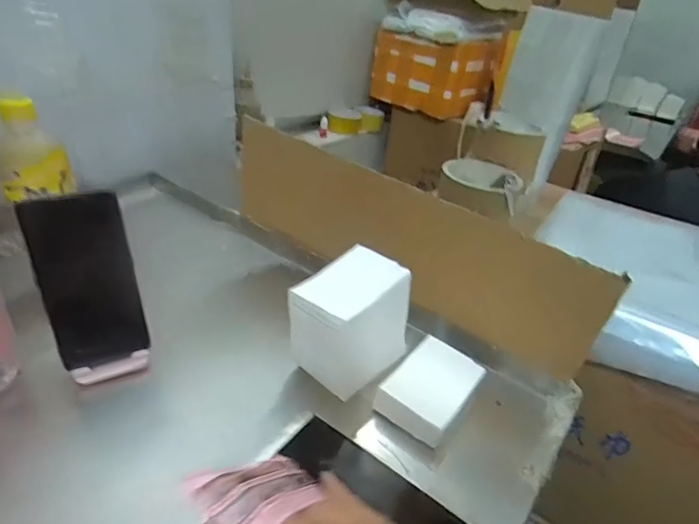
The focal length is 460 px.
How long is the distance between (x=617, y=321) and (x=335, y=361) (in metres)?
0.33

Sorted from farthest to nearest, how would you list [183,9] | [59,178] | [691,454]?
[183,9], [691,454], [59,178]

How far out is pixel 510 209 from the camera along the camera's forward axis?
551 millimetres

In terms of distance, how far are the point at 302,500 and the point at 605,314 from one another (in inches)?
11.80

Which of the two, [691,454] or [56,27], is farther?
[56,27]

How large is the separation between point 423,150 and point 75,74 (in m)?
0.83

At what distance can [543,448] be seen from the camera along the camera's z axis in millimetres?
429

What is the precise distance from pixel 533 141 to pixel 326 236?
0.31m

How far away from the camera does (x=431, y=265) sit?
1.583 feet

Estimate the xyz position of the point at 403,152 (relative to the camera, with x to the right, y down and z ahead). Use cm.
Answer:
(14.8, -30.0, 127.1)

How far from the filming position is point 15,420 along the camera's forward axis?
44.9cm

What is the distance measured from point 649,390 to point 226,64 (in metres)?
0.80

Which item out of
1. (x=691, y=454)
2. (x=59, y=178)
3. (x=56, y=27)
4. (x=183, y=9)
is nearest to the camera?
(x=59, y=178)

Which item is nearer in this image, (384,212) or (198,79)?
(384,212)

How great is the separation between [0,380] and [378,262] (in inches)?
14.23

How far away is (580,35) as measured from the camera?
631 millimetres

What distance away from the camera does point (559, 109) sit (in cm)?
69.0

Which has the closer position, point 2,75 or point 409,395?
point 409,395

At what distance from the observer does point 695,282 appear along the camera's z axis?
583mm

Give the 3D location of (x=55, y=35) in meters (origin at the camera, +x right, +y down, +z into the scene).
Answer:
(-0.376, -0.290, 0.593)

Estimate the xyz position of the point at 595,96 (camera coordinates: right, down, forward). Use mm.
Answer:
(998, -672, 1882)

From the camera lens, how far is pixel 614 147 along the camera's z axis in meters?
1.28

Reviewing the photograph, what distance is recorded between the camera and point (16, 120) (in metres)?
0.44
